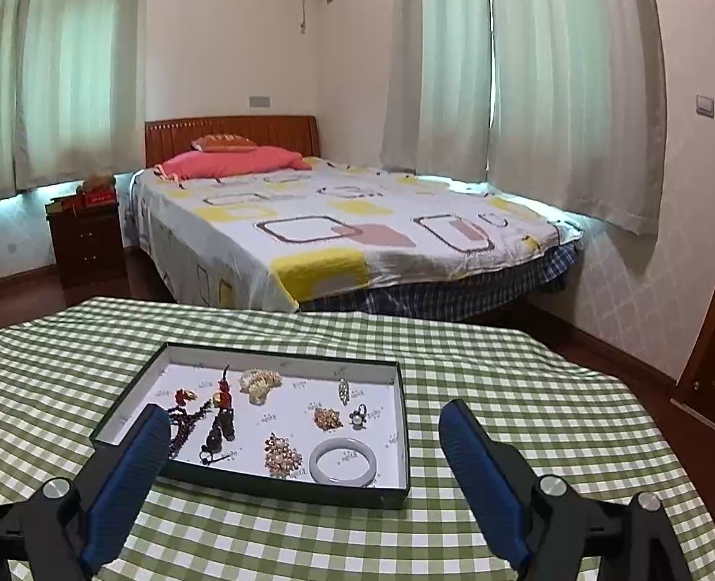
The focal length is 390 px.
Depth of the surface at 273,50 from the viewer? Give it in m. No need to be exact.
about 2.5m
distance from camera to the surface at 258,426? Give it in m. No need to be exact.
about 0.4m
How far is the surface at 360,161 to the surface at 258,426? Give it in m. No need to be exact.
about 2.5m
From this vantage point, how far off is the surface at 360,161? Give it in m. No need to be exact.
about 2.6m
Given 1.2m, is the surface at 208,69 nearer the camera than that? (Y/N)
N
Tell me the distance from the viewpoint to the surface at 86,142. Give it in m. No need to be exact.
about 1.8m
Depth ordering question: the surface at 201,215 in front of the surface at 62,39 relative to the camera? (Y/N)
Y
